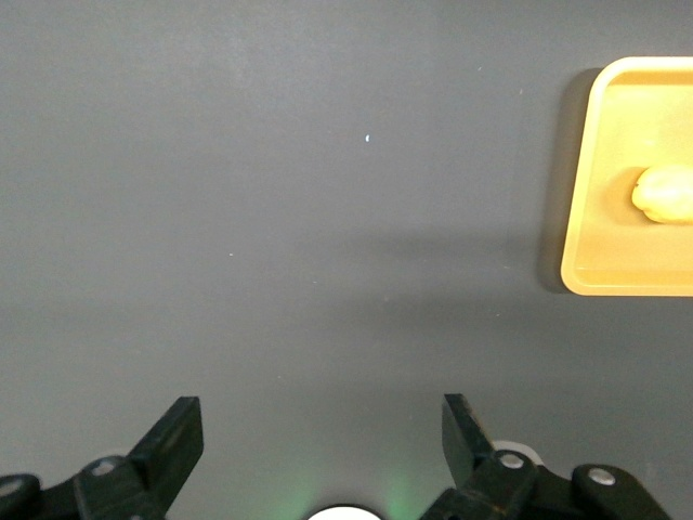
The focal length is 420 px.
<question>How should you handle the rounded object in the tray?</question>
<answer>Grip it gently around its sides and lift it straight up so it clears the tray's raised rim.</answer>
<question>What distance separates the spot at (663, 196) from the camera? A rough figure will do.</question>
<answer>458 millimetres</answer>
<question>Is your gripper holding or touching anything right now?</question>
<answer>No, your gripper's jaws are open and empty.</answer>
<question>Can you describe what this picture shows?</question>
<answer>Your open black gripper jaws are above a plain grey surface, with a yellow tray holding a rounded yellow object at the right edge of the view.</answer>
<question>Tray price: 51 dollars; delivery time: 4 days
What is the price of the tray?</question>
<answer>The tray costs 51 dollars.</answer>
